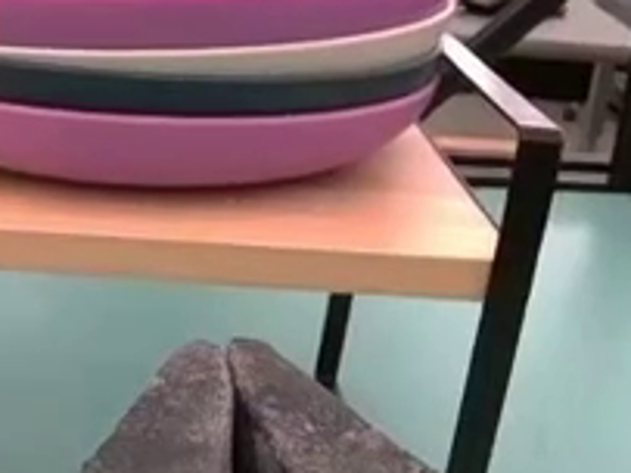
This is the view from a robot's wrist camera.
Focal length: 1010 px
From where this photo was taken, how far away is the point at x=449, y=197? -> 292 mm
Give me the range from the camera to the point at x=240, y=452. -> 87 mm
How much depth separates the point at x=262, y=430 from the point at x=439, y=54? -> 222 mm
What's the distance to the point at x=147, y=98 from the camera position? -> 241 mm
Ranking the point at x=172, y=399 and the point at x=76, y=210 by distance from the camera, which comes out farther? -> the point at x=76, y=210
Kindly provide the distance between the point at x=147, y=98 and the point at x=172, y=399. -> 162 mm
